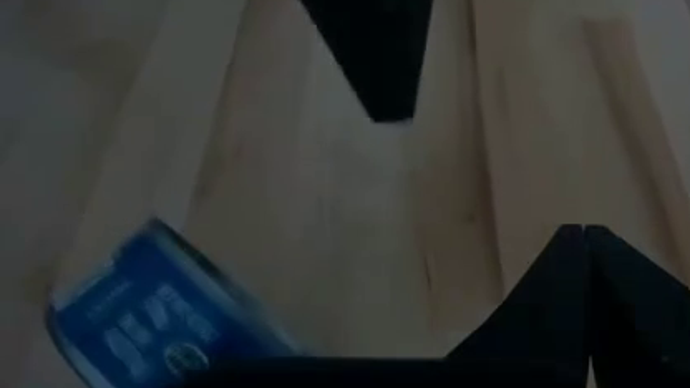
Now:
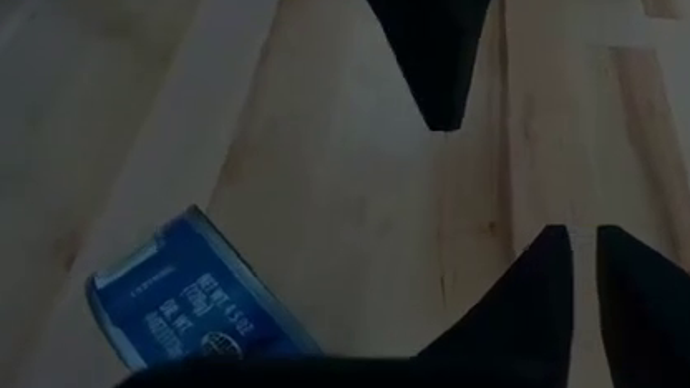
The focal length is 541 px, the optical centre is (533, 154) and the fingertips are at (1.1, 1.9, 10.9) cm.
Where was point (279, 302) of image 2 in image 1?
[253, 309]
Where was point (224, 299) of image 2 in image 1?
[186, 309]
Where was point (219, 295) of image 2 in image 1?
[181, 306]
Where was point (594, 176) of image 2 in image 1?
[574, 152]
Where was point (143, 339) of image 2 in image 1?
[103, 356]
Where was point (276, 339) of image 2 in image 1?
[241, 345]
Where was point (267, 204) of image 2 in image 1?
[246, 217]
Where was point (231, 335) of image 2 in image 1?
[196, 345]
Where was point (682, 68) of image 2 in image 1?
[655, 34]
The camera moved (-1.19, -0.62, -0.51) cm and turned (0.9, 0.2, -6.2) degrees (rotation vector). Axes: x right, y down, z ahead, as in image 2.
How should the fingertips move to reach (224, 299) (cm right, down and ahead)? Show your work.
Match in image 1: (186, 309)
Lens distortion: small
With the camera's turn undone = (186, 309) rotated by (-0.9, -0.2, 6.2) degrees = (167, 280)
Parallax in x = 167 − 224 = -57 px
Pixels from centre = 167 − 533 = -366 px
Depth = (focal length × move right − pixels from centre × move ahead) ÷ parallax = (541 × (-1.19) − (-366) × (-0.51)) ÷ (-57) = (-643.79 − 186.66) ÷ (-57) = -830.45 ÷ (-57) = 14.6 cm
Right of the camera ≈ -8.5 cm
Down from the camera ≈ 3.9 cm
From the fingertips = (right, down, depth) − fingertips = (-8.5, 3.9, 14.6) − (1.1, 1.9, 10.9) = (-9.6, 2.0, 3.7) cm
Between the fingers? no
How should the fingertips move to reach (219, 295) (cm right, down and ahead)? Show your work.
Match in image 1: (181, 306)
Lens distortion: small
With the camera's turn undone = (181, 306) rotated by (-0.9, -0.2, 6.2) degrees = (162, 276)
Parallax in x = 162 − 219 = -57 px
Pixels from centre = 162 − 533 = -371 px
Depth = (focal length × move right − pixels from centre × move ahead) ÷ parallax = (541 × (-1.19) − (-371) × (-0.51)) ÷ (-57) = (-643.79 − 189.21) ÷ (-57) = -833 ÷ (-57) = 14.6 cm
Right of the camera ≈ -8.6 cm
Down from the camera ≈ 3.9 cm
From the fingertips = (right, down, depth) − fingertips = (-8.6, 3.9, 14.6) − (1.1, 1.9, 10.9) = (-9.7, 2.0, 3.7) cm
Between the fingers? no
